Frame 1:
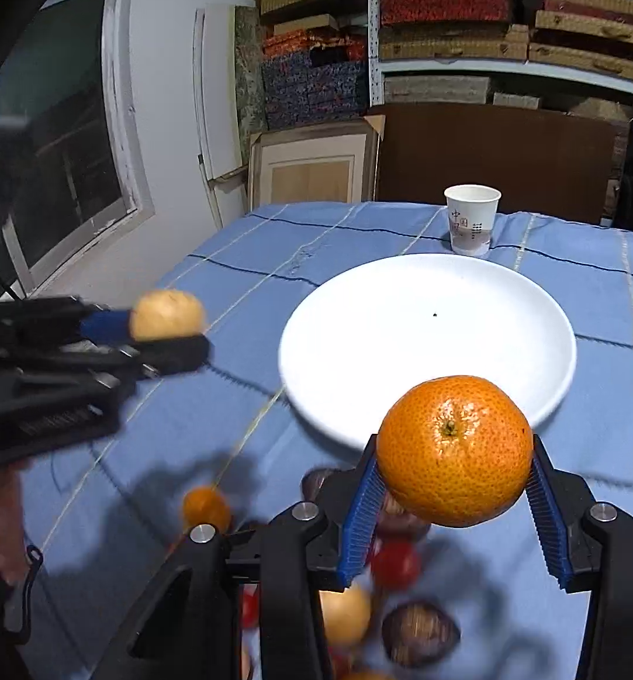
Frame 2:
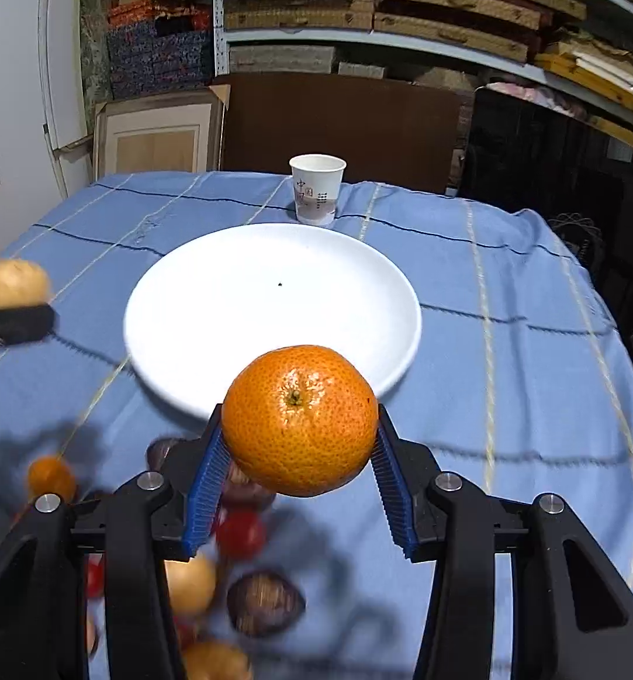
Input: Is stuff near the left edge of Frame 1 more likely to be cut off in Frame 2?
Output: yes
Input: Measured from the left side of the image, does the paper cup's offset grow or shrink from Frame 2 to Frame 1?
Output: grow
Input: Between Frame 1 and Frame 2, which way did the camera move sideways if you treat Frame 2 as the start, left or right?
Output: left
